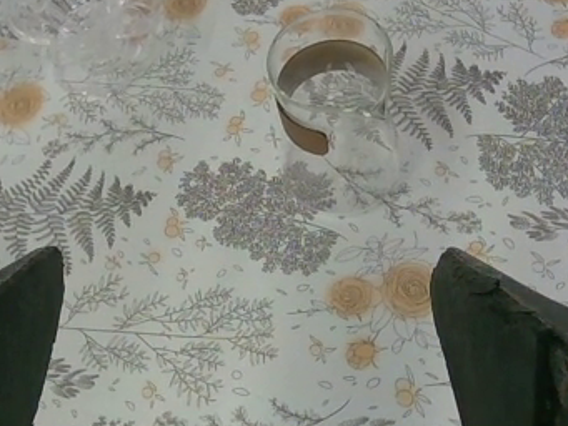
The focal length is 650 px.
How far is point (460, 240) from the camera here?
18.04 inches

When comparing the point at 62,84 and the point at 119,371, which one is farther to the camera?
the point at 62,84

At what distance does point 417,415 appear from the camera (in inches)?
16.38

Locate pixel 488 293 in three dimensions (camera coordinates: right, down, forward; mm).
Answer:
(36, 14, 117)

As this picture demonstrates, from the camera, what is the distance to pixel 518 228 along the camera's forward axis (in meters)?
0.456

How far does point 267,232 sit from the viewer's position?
47.9cm

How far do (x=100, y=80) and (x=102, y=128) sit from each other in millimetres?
50

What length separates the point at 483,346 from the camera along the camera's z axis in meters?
0.121

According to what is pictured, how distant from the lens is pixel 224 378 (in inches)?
17.32

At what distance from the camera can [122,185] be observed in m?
0.511

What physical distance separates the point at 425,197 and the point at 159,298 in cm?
20.5

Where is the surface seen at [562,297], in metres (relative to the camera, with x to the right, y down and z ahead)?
(0.181, 0.054, 0.434)

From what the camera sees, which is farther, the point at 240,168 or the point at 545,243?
the point at 240,168

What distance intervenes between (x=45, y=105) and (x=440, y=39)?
1.108 ft

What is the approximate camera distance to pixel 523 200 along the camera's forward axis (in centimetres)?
46.4

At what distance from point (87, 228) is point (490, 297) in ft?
1.399

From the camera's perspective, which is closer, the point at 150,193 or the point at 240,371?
the point at 240,371

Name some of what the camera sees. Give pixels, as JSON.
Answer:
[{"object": "banded glass", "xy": [332, 94]}]
